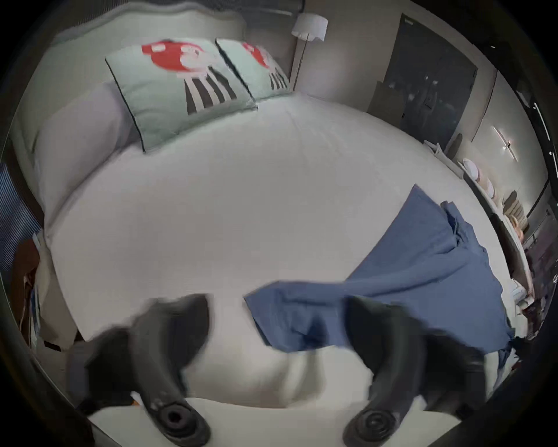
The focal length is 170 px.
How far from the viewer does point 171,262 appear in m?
0.150

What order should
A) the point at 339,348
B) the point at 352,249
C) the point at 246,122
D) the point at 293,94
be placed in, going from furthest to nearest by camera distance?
the point at 293,94 → the point at 246,122 → the point at 352,249 → the point at 339,348

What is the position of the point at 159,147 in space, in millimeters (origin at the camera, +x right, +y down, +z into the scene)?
(-268, -169, 283)

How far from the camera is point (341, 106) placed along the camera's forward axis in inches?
33.54

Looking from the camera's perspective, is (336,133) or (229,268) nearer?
(229,268)

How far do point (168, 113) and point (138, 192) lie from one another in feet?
0.693

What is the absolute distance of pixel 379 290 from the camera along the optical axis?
15.6cm

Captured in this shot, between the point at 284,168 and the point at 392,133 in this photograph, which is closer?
the point at 284,168

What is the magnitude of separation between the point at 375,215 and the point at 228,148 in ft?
0.959

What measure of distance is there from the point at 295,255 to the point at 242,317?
0.084m

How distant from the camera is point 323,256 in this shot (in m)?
0.179

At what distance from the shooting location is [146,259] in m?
0.145

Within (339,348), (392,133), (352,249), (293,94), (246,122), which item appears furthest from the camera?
(293,94)

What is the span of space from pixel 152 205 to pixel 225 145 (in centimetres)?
19.1

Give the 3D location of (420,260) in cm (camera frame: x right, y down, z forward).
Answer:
(21.4, 5.6, 18.8)

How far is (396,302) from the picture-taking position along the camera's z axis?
149 mm

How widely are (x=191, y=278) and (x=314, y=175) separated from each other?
0.786 ft

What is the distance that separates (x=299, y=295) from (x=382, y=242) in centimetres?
14.4

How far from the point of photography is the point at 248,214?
0.202 metres

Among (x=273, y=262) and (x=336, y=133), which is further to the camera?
(x=336, y=133)

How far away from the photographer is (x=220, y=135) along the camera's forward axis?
33.2 centimetres

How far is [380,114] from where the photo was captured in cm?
127.1

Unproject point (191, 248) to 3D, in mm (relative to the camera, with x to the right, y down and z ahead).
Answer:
(-96, 28, 164)
